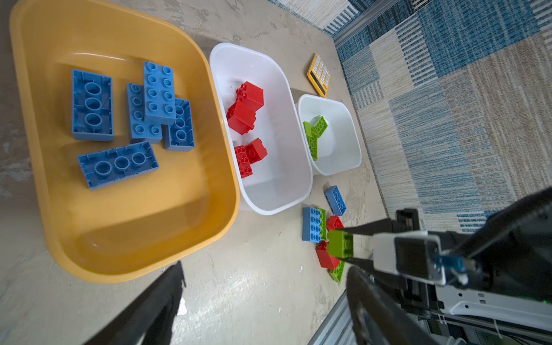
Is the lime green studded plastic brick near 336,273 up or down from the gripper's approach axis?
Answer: Down.
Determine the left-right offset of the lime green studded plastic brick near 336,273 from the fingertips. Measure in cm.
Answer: 16.0 centimetres to the right.
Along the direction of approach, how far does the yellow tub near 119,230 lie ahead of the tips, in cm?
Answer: ~9.7 centimetres.
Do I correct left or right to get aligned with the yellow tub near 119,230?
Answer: Left.
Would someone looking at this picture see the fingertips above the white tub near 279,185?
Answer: Nope.
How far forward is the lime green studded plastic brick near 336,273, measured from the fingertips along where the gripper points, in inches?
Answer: ~8.5 inches.
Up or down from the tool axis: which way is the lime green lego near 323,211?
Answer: Down.
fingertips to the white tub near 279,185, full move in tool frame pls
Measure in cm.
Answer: 3.1 centimetres to the right, then 11.1 centimetres down, then 26.0 centimetres forward.
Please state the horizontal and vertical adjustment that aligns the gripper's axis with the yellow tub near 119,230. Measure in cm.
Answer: 15.3 centimetres to the left, then 6.2 centimetres down.
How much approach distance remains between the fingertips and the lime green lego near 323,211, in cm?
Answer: ~28.9 centimetres.
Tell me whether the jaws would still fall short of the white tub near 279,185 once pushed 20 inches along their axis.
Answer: Nope.
